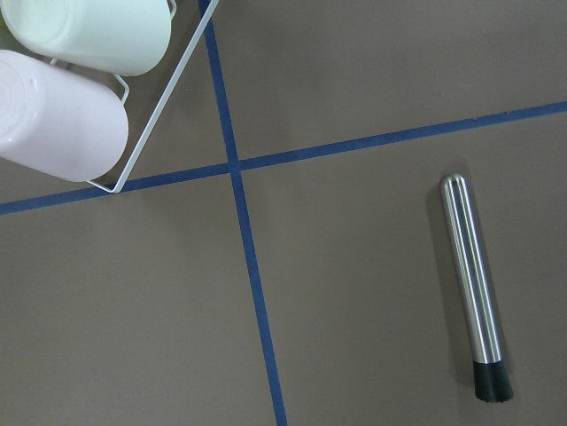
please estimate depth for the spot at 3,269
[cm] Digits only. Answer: 38.1
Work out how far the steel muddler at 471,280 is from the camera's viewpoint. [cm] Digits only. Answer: 38.3
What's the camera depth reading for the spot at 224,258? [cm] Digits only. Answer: 38.7
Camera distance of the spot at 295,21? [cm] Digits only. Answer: 38.7
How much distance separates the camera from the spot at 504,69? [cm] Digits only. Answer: 39.3
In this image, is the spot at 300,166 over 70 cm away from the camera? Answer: No.
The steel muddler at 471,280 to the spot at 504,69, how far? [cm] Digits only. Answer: 20.3
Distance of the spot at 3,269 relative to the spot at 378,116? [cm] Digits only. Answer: 37.8
